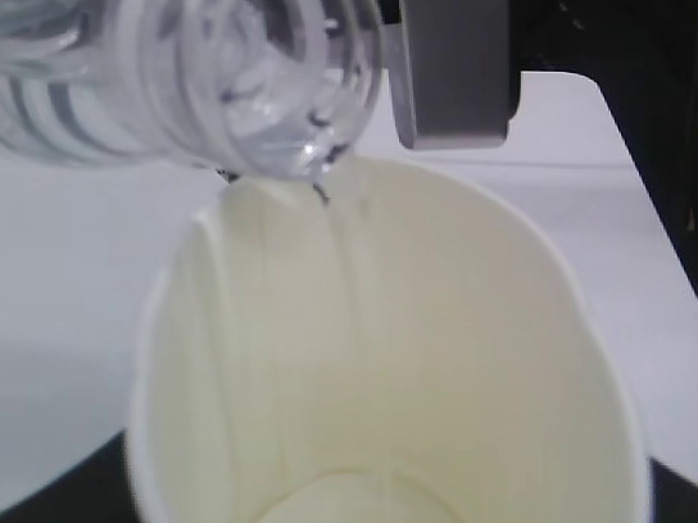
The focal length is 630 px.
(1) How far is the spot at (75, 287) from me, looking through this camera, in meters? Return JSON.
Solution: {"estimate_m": 0.322}
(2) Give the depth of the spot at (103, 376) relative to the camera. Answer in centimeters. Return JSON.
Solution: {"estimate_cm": 27.7}
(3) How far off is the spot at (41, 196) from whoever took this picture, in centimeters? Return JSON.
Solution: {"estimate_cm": 39.1}
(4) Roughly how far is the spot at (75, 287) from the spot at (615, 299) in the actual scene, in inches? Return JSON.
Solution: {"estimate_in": 10.7}
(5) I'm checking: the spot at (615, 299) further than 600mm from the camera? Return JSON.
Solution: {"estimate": false}
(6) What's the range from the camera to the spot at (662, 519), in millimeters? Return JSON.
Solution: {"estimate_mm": 69}
